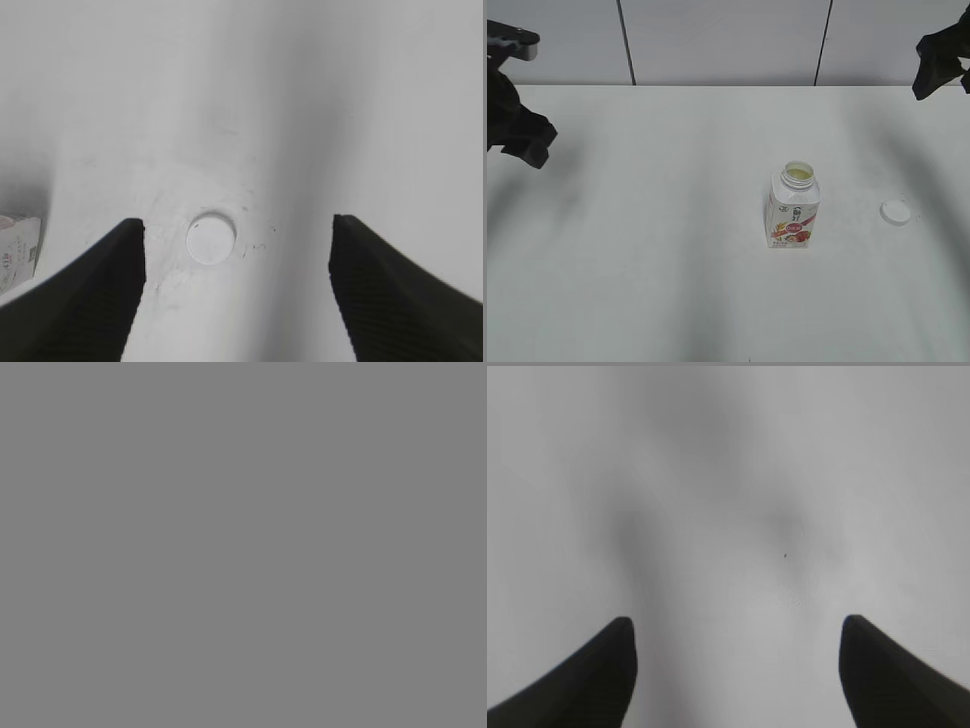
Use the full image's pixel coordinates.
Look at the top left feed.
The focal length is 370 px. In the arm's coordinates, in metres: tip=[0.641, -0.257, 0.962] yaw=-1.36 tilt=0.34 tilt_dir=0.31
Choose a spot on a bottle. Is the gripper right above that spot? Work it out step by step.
Bottle: pixel (17, 248)
Spot straight below the gripper: (243, 180)
Gap right in the image: about -0.161 m
Gap up in the image: about -0.044 m
Image right, in the arm's axes = (cos(yaw), sin(yaw)) = (cos(-1.36), sin(-1.36)) = (0.209, -0.978)
Image up, in the arm's axes = (-sin(yaw), cos(yaw)) = (0.978, 0.209)
Move = gap right * image right + gap up * image up = -0.161 * (0.209, -0.978) + (-0.044) * (0.978, 0.209) = (-0.077, 0.148) m
Goal = tip + move = (0.641, -0.257) + (-0.077, 0.148) = (0.564, -0.109) m
Length of the move = sqrt((-0.077)^2 + 0.148^2) = 0.167 m
Lined up (within 0.02 m)? 0.167 >= 0.02, so no
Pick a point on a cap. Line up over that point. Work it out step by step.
Cap: pixel (210, 237)
Spot straight below the gripper: (243, 180)
Gap right in the image: about -0.027 m
Gap up in the image: about -0.048 m
Image right, in the arm's axes = (cos(yaw), sin(yaw)) = (cos(-1.36), sin(-1.36)) = (0.209, -0.978)
Image up, in the arm's axes = (-sin(yaw), cos(yaw)) = (0.978, 0.209)
Move = gap right * image right + gap up * image up = -0.027 * (0.209, -0.978) + (-0.048) * (0.978, 0.209) = (-0.053, 0.016) m
Goal = tip + move = (0.641, -0.257) + (-0.053, 0.016) = (0.588, -0.241) m
Length of the move = sqrt((-0.053)^2 + 0.016^2) = 0.055 m
Lined up already (within 0.02 m)? 0.055 >= 0.02, so no
